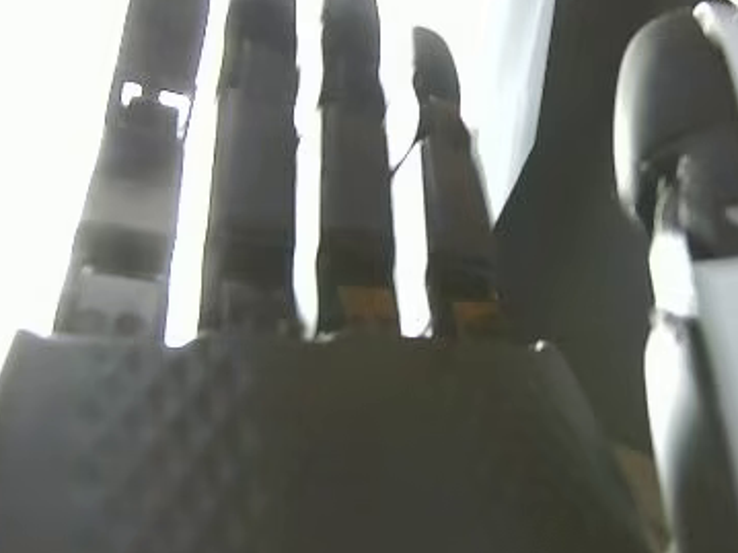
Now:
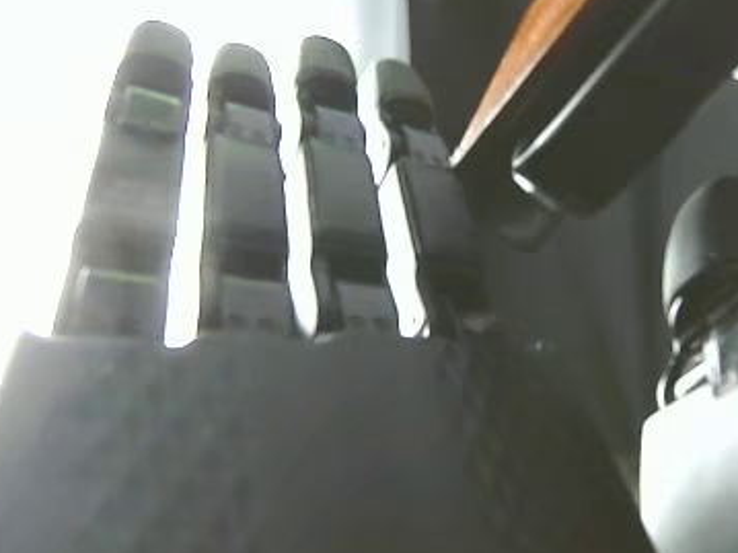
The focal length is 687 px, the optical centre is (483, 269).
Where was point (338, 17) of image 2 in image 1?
[499, 11]
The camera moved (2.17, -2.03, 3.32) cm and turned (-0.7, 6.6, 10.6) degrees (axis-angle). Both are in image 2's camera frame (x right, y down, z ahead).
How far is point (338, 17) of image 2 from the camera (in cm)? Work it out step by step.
Match in image 1: (499, 11)
Lens distortion: small
Without the rotation = (499, 11) rotated by (0.7, -6.6, -10.6) degrees = (371, 8)
Shift in x = 371 − 338 = 33 px
Pixels from centre = 371 − 483 = -112 px
Depth = (focal length × move right − pixels from centre × move ahead) / shift = (687 × 2.17 − (-112) × 3.32) / 33 = (1490.79 − (-371.84)) / 33 = 1862.63 / 33 = 56.4 cm
